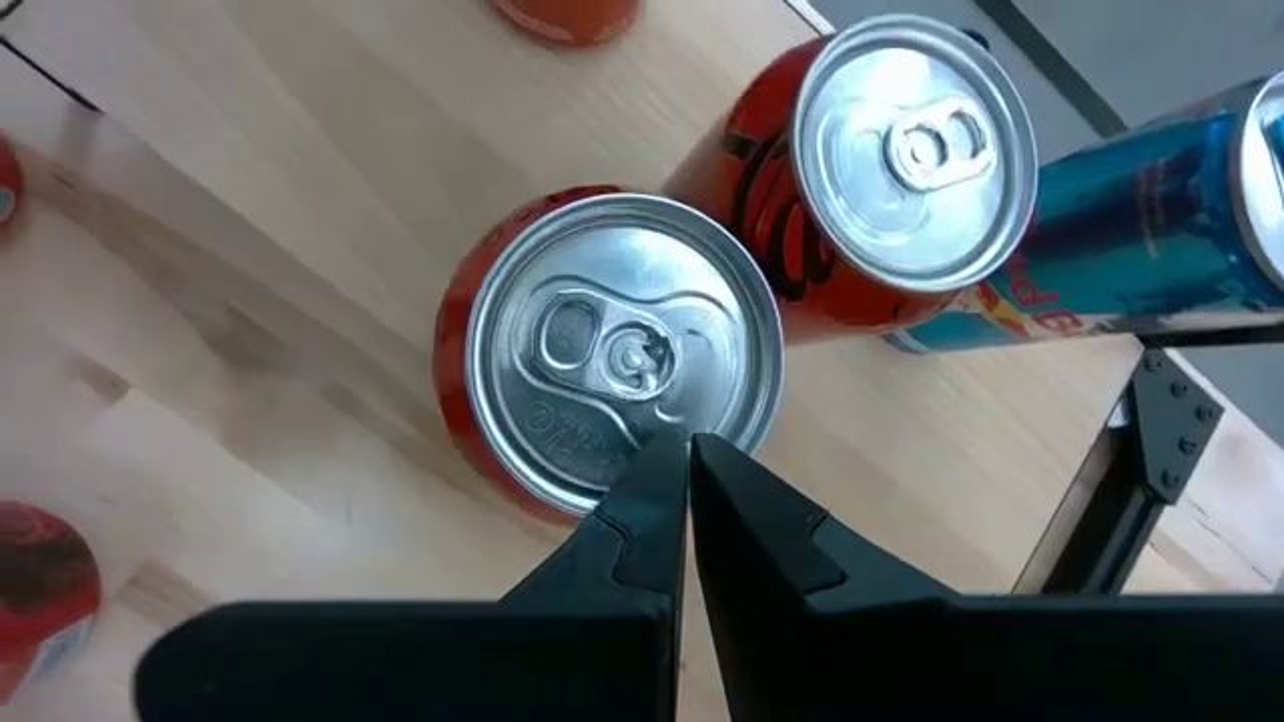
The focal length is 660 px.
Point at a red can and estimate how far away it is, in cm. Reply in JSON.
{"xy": [863, 171], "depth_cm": 12.2}
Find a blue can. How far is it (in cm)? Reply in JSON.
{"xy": [1148, 257], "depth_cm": 14.8}
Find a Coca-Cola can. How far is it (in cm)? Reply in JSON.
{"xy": [608, 347], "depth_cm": 11.0}
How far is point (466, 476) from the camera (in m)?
0.262
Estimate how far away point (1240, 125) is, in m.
0.132
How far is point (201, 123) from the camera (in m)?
0.206
